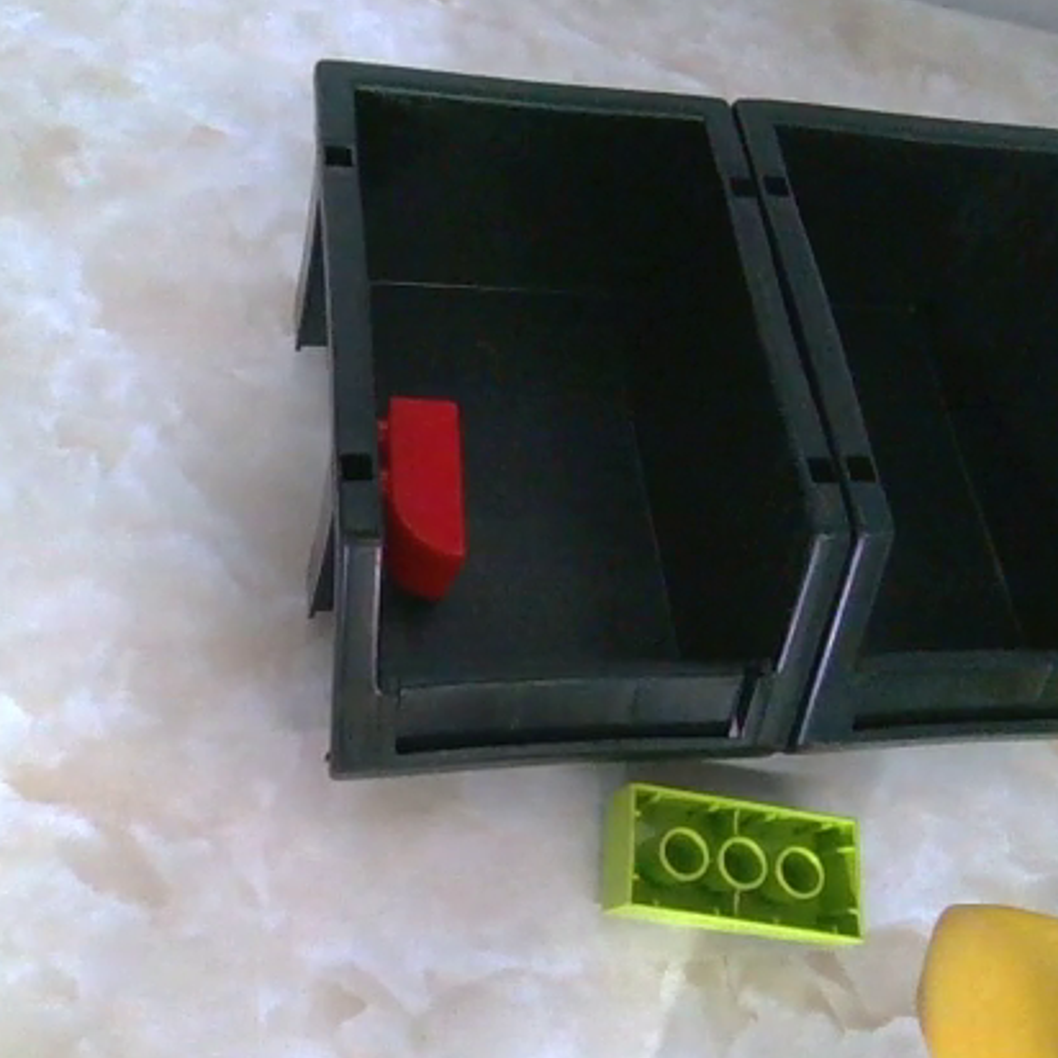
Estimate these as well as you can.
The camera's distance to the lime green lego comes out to 0.26 meters.
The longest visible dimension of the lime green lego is 0.07 meters.
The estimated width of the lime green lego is 0.03 meters.
